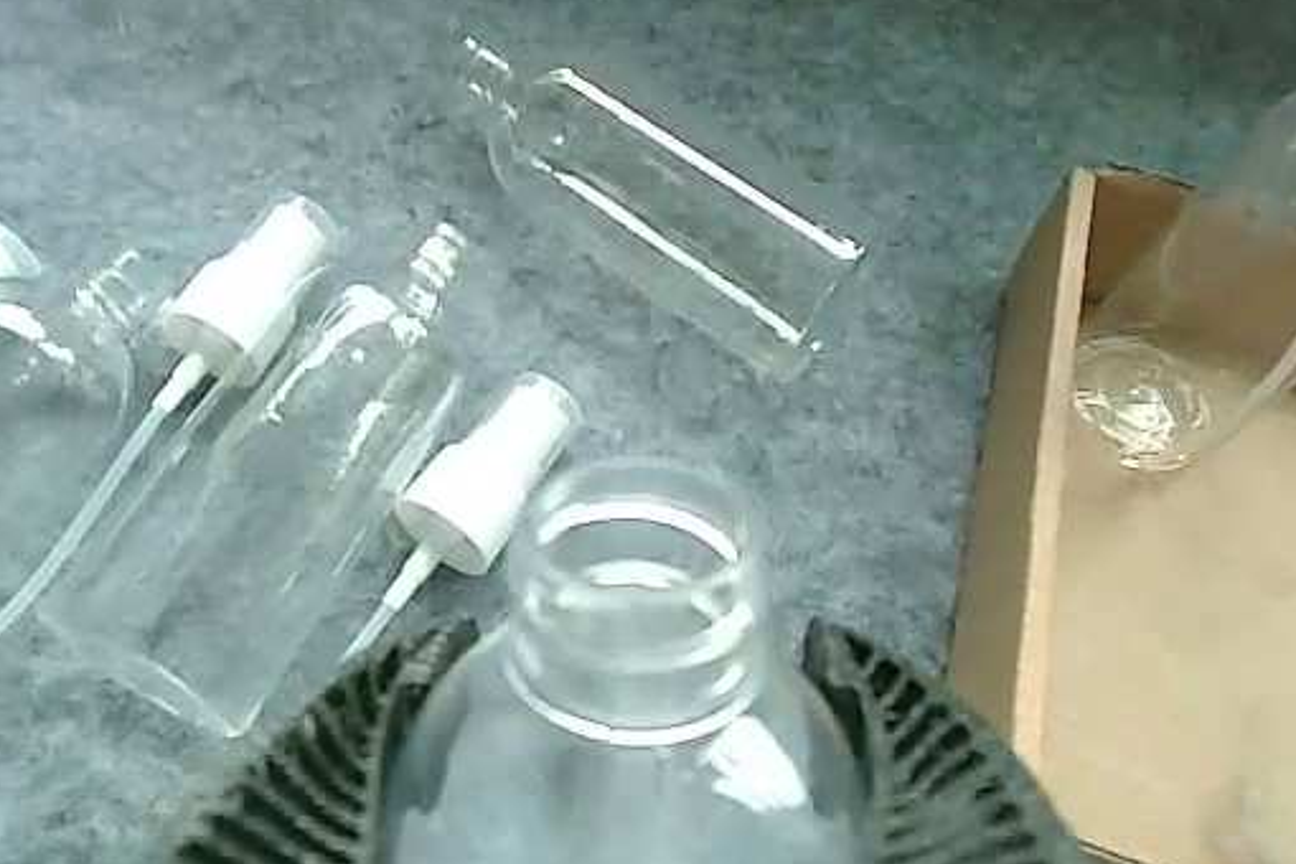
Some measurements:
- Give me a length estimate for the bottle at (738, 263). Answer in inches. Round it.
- It's 5in long.
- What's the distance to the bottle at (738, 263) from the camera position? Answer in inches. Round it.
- The bottle at (738, 263) sits about 11in away.
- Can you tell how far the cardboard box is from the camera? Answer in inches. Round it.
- Roughly 10in.
